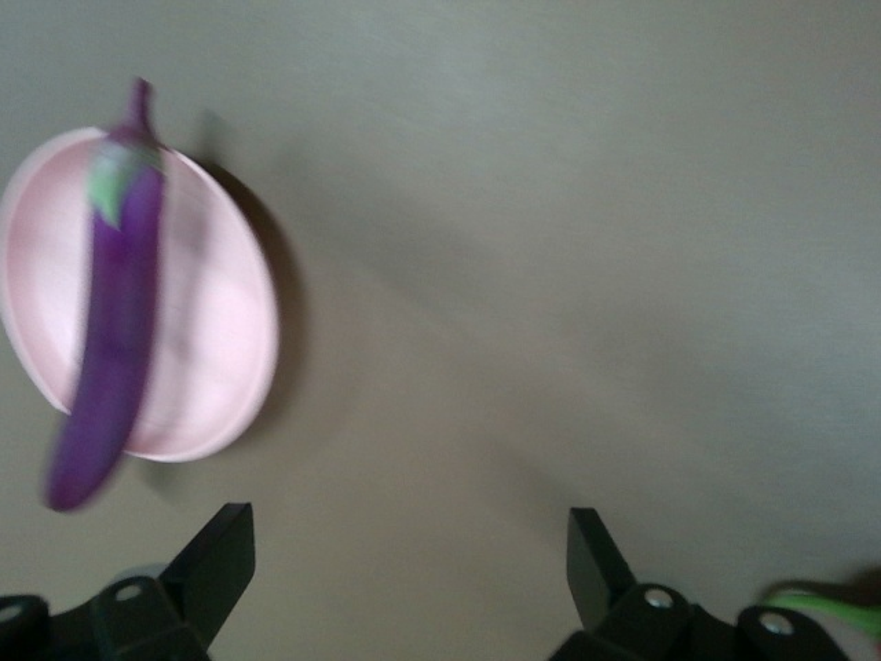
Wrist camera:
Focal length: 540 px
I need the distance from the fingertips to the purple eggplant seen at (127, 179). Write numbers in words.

Twenty centimetres

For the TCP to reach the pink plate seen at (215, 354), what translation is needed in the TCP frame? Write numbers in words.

Left: thirteen centimetres, then up: four centimetres, then forward: sixteen centimetres

